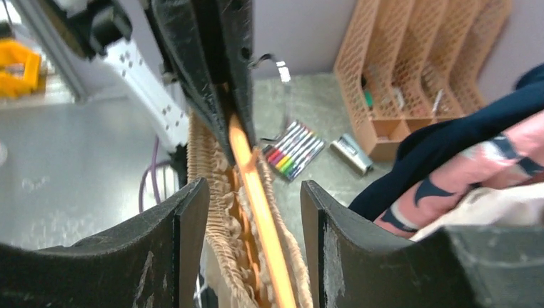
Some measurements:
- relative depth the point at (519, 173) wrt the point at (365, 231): 23.4 cm
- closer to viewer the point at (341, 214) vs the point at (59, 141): the point at (341, 214)
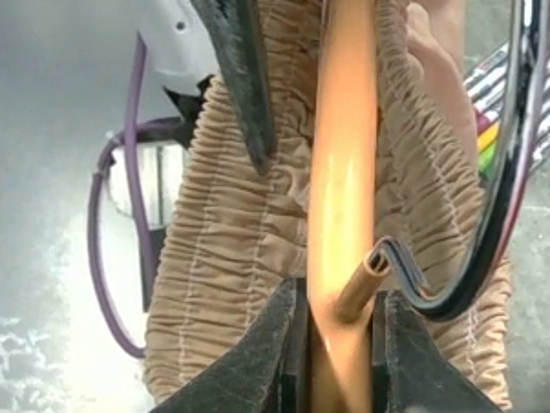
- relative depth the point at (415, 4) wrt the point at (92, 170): -48.0 cm
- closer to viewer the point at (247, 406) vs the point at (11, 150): the point at (247, 406)
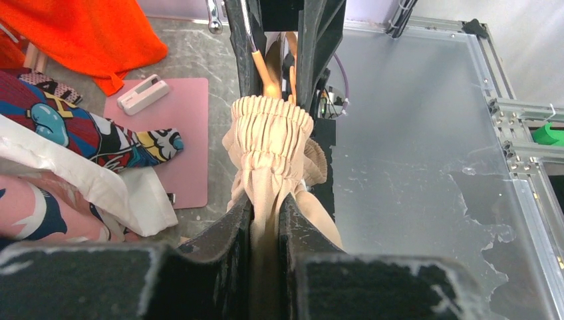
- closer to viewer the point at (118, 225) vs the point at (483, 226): the point at (118, 225)
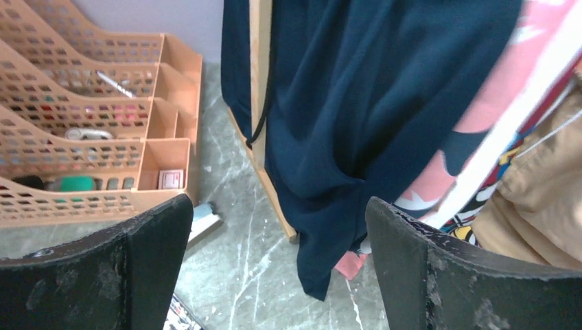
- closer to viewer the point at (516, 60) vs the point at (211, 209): the point at (516, 60)
